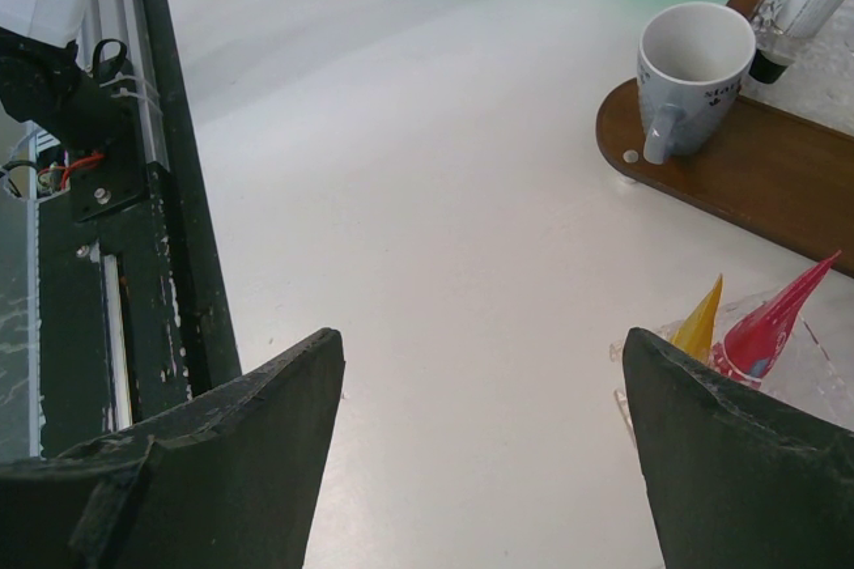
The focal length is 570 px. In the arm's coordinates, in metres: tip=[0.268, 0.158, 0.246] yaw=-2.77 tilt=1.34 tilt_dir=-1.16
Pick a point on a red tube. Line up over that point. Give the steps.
Red tube: at (773, 322)
Where the gripper would land: (552, 458)
Gap right in the picture ≈ 0.108 m
Gap up in the picture ≈ 0.037 m
Picture right, in the arm's axes = (cos(yaw), sin(yaw)) = (cos(-2.77), sin(-2.77)) = (-0.932, -0.363)
Picture up, in the arm's axes = (-sin(yaw), cos(yaw)) = (0.363, -0.932)
Move = gap right × picture right + gap up × picture up = 0.108 × (-0.932, -0.363) + 0.037 × (0.363, -0.932) = (-0.087, -0.074) m
Goal = tip + move = (0.268, 0.158) + (-0.087, -0.074) = (0.181, 0.084) m
Length of the move = √((-0.087)² + (-0.074)²) = 0.114 m
Lined up before the move (within 0.02 m)? 0.114 ≥ 0.02, so no
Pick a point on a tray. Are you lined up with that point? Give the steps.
Tray: at (820, 185)
Where the gripper would land: (552, 458)
Gap right in the picture ≈ 0.197 m
Gap up in the picture ≈ 0.174 m
Picture right, in the arm's axes = (cos(yaw), sin(yaw)) = (cos(-2.77), sin(-2.77)) = (-0.932, -0.363)
Picture up, in the arm's axes = (-sin(yaw), cos(yaw)) = (0.363, -0.932)
Move = gap right × picture right + gap up × picture up = 0.197 × (-0.932, -0.363) + 0.174 × (0.363, -0.932) = (-0.120, -0.234) m
Goal = tip + move = (0.268, 0.158) + (-0.120, -0.234) = (0.148, -0.076) m
Length of the move = √((-0.120)² + (-0.234)²) = 0.263 m
Lined up (within 0.02 m)? 0.263 ≥ 0.02, so no
